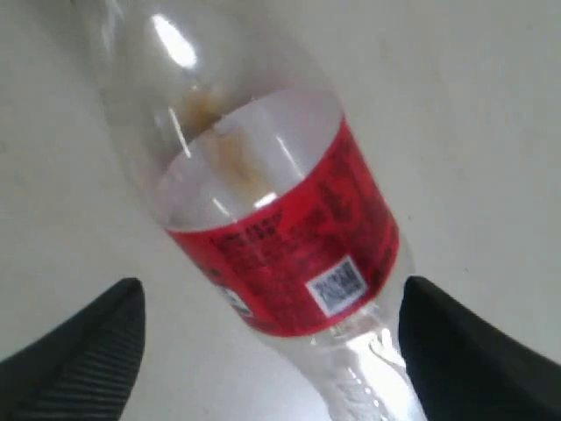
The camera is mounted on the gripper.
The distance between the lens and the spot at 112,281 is 15.1 cm.
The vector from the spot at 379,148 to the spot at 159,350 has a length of 11.9 cm.
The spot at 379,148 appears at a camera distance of 17.8 cm.
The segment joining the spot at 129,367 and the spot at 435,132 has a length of 15.0 cm.
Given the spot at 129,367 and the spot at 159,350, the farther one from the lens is the spot at 159,350.
